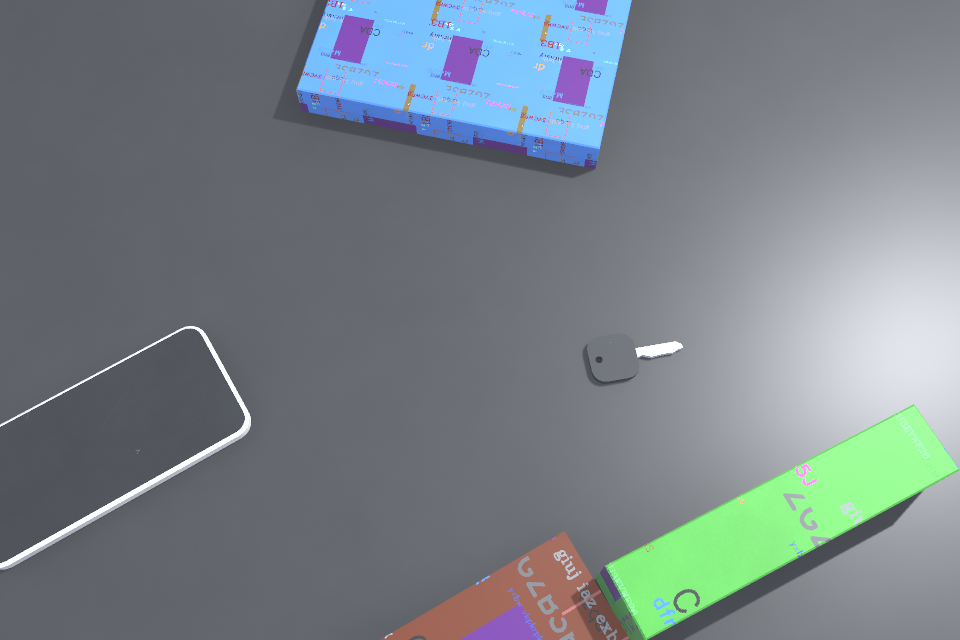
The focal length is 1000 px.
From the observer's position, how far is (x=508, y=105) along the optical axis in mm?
587

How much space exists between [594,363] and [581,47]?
195mm

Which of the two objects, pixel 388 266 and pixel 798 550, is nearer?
pixel 798 550

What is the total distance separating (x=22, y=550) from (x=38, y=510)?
0.81 inches

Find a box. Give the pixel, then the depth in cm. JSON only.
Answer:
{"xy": [773, 524], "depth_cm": 47.4}

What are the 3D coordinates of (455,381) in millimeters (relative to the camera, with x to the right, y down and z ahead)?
(-13, 34, 547)

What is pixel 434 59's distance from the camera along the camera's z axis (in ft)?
1.97

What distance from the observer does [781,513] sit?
47.6 cm

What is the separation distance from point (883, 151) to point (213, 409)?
0.42 metres

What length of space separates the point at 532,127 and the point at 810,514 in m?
0.26

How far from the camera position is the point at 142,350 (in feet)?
1.79

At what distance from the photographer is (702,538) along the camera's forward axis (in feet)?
1.55

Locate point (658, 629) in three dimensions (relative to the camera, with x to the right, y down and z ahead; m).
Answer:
(0.081, 0.141, 0.456)

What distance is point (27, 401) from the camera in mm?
543

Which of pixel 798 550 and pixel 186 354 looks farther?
pixel 186 354

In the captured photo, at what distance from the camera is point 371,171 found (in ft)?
1.96

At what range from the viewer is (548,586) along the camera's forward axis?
0.49 m

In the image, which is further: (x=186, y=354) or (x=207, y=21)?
(x=207, y=21)
